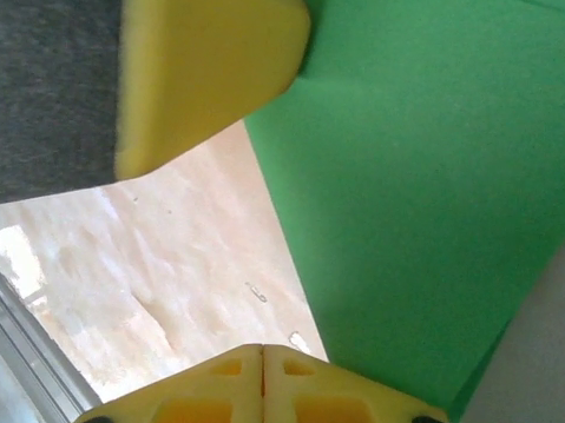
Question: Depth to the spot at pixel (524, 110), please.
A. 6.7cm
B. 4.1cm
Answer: A

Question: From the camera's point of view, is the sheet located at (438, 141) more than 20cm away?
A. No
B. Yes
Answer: A

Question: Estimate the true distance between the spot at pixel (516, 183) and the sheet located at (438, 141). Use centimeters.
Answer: 1.3cm

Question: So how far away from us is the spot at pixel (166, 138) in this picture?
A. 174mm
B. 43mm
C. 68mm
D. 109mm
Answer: C

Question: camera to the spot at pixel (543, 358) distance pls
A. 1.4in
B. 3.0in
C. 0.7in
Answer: B

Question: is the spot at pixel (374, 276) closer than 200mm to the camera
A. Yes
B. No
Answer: A

